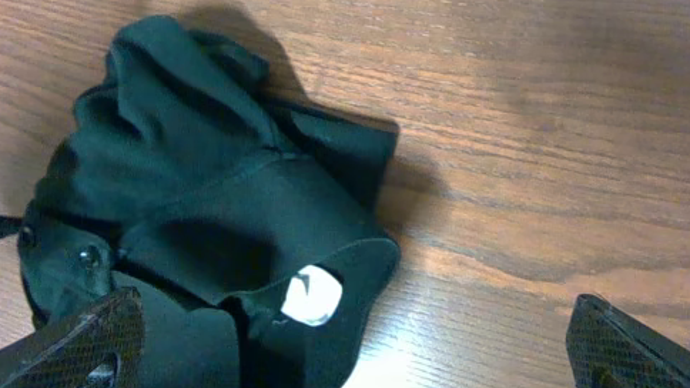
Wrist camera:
Judging from the image, how far is the black fabric at column 210, row 183 from the small white tag at column 314, row 288? Roughly is fine. -> 9cm
Ignore everything else; how wide is the small white tag at column 314, row 288? Roughly is fine. -> 3cm
For this image, determine the depth of the small white tag at column 314, row 288. Roughly is fine. -> 26cm
